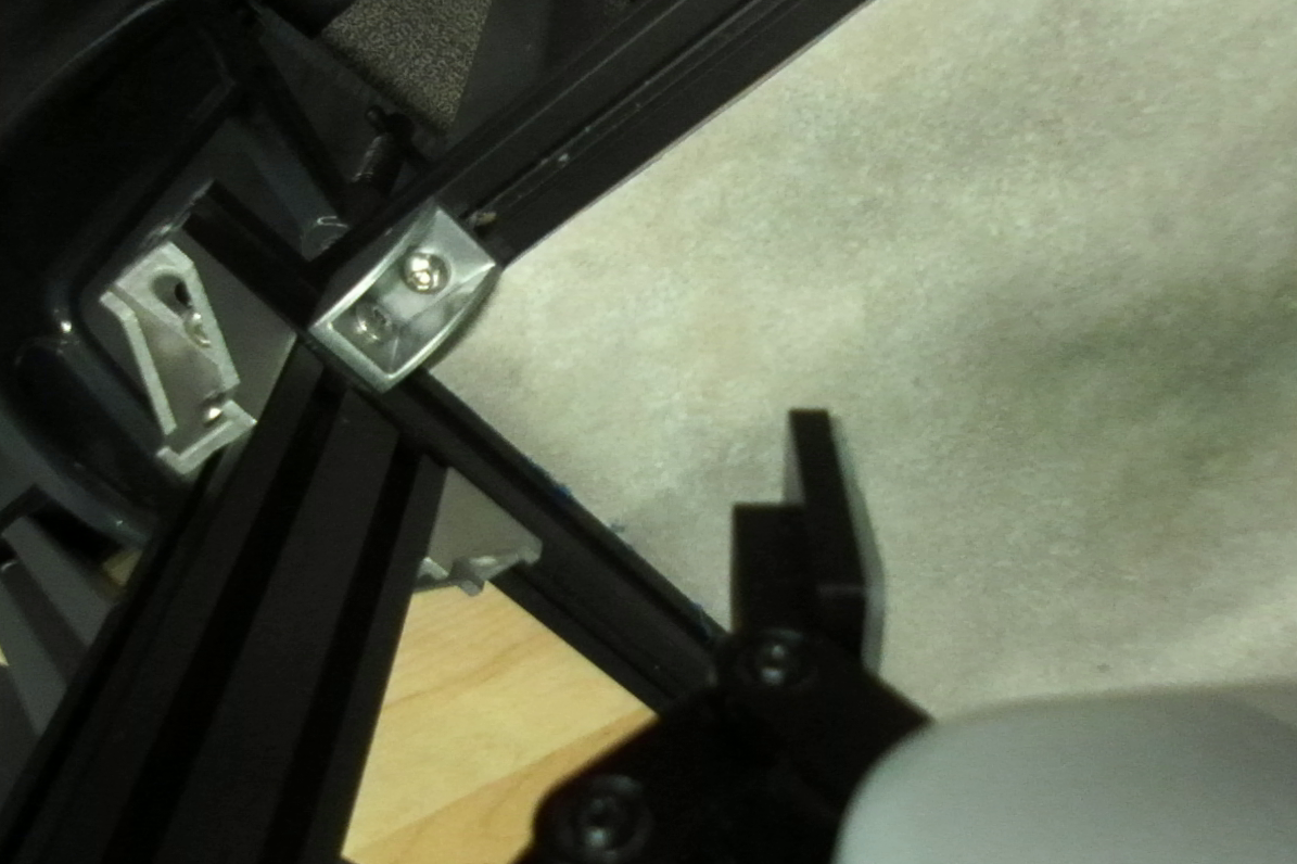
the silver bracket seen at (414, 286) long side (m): 0.034
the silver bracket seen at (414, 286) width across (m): 0.023
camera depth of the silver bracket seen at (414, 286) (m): 0.226
